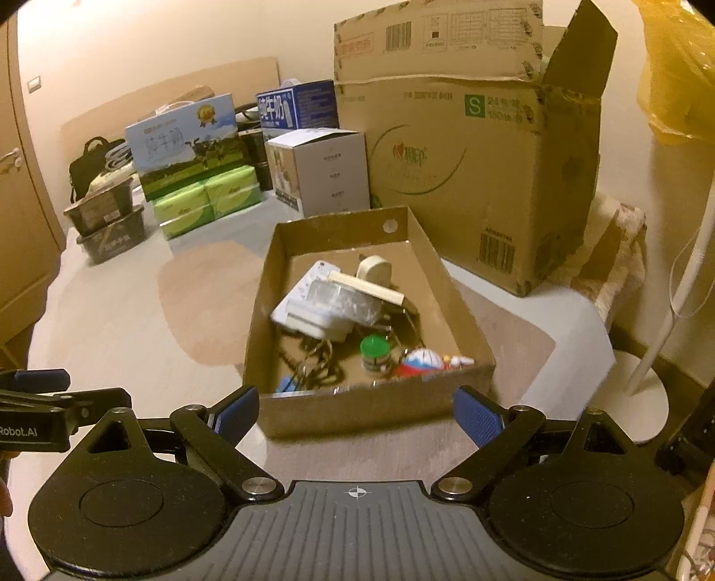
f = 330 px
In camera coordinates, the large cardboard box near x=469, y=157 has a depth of 36.9 cm.
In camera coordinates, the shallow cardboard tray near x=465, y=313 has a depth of 32.0 cm.
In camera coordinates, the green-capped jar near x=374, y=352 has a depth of 32.5 cm.
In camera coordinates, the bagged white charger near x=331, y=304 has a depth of 33.9 cm.
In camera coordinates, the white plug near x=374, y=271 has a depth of 41.4 cm.
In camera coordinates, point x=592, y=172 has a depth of 41.4 cm.
